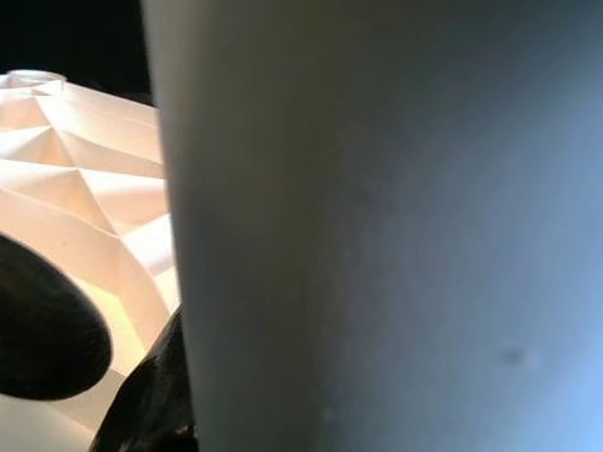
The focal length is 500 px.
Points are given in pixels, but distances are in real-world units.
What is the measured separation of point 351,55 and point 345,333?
0.097ft

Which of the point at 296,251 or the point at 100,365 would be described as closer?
the point at 296,251

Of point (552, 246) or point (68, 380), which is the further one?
point (68, 380)

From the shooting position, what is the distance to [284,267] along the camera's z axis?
0.183 feet

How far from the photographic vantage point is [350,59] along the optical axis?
0.05 m

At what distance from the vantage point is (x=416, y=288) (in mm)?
54

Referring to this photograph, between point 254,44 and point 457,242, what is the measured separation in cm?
2.9

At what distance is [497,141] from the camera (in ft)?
0.16

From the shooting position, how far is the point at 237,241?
5.8cm

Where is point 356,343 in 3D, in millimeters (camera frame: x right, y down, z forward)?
(6, 13, 56)

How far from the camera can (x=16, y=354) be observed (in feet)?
0.27

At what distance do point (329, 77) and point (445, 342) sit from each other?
0.03 metres

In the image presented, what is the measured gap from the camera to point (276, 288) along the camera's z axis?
0.06 m

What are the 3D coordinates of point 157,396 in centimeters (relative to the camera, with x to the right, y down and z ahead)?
(-1.9, 2.3, 6.6)

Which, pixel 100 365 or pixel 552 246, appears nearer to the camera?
pixel 552 246

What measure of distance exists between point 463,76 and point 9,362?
81 mm

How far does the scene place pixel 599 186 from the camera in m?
0.05

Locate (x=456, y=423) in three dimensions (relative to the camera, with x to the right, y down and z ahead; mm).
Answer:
(18, 23, 58)

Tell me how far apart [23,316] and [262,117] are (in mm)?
57

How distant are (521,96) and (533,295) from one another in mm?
21

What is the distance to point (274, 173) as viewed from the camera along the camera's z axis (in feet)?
0.18
